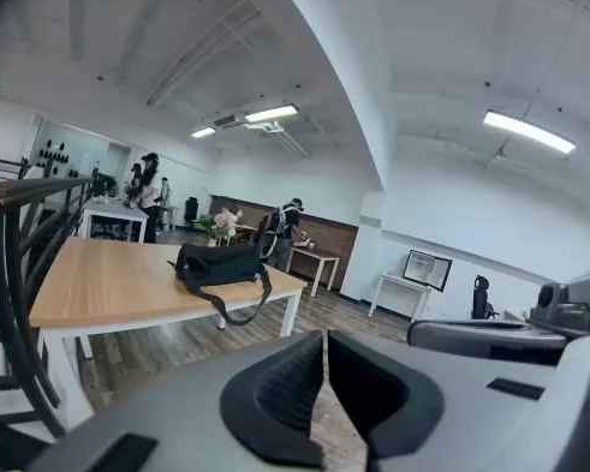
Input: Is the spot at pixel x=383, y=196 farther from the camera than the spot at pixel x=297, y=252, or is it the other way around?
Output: spot at pixel x=297, y=252
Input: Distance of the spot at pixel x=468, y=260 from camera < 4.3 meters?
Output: yes
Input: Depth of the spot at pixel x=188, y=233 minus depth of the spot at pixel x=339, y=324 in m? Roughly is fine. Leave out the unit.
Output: 3.3
